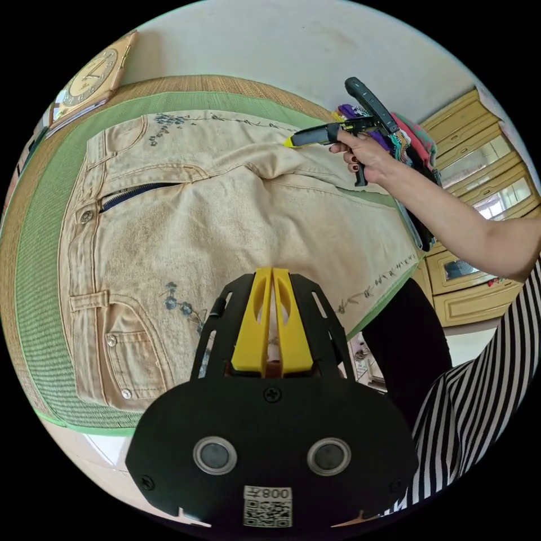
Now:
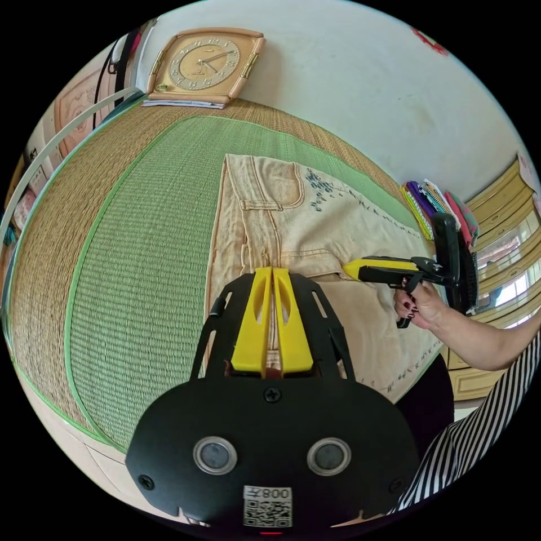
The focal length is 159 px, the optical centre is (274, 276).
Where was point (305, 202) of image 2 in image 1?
[143, 138]
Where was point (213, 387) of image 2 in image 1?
on the gripper
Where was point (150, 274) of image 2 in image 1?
out of view
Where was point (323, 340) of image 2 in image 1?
on the gripper
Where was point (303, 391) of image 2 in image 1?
on the gripper
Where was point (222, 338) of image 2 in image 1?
on the gripper
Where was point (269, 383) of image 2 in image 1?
on the gripper
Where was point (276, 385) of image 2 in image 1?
on the gripper
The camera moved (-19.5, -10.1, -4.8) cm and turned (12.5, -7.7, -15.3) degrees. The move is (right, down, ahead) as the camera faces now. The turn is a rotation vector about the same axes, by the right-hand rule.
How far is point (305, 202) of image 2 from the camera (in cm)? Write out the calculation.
Same point in image 1: (143, 138)
Lens distortion: too large to triangulate
Depth by eye ≈ 28.5 cm
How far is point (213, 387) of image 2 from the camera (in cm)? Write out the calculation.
Same point in image 1: it moves with the camera, so can't triangulate
Depth by eye ≈ 4.8 cm
